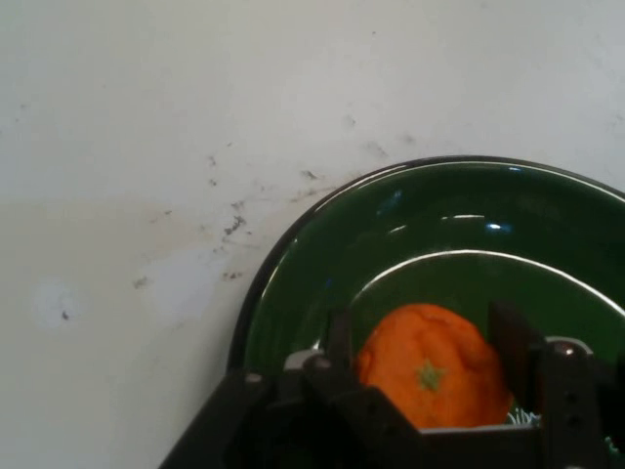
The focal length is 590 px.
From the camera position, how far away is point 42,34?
0.32 metres

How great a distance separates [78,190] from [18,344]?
76 millimetres

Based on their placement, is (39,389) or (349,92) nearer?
(39,389)

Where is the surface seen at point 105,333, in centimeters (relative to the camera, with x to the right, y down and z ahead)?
(-8.0, 3.9, 22.9)

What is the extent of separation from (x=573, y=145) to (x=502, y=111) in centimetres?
4.3

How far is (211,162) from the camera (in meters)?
0.29

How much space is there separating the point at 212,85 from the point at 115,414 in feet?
0.59

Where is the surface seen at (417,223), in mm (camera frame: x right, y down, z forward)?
(47, -5, 267)

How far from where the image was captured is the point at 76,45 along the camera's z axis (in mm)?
323

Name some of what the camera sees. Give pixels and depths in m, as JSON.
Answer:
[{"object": "orange mandarin-like fruit", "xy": [430, 375], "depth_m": 0.165}, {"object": "dark green plate", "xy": [294, 294], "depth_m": 0.229}]

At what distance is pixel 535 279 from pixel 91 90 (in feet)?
0.78

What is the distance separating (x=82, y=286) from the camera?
239 mm

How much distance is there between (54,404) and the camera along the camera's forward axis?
0.21 metres

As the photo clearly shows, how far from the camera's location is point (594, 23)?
0.41 meters

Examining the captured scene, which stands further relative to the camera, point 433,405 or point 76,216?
point 76,216

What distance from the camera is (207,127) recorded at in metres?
0.30

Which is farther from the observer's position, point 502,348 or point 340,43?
point 340,43

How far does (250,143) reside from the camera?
0.30m
